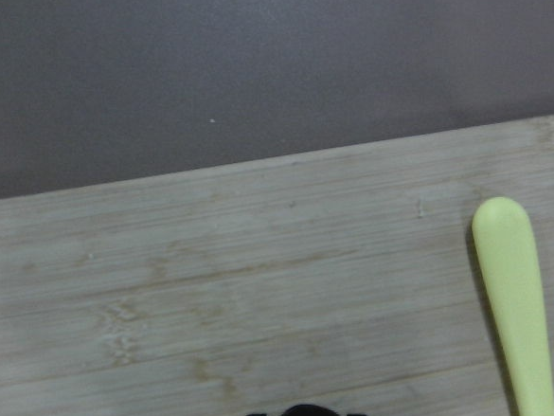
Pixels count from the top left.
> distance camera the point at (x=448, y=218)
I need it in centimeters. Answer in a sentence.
The camera is separated from the point at (x=448, y=218) by 17.3 centimeters.
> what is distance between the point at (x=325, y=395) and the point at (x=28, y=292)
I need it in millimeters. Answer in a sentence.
The estimated distance from the point at (x=28, y=292) to the point at (x=325, y=395) is 115 millimeters.
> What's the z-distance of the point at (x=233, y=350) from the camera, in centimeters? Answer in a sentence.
From the viewpoint of this photo, the point at (x=233, y=350) is 16.3 centimeters away.
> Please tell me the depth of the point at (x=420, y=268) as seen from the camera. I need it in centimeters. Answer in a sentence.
The point at (x=420, y=268) lies at roughly 17.1 centimeters from the camera.
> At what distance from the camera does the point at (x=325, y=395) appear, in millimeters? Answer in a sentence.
Along the camera's viewing axis, the point at (x=325, y=395) is 165 millimeters out.
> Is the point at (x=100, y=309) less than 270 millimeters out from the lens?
Yep
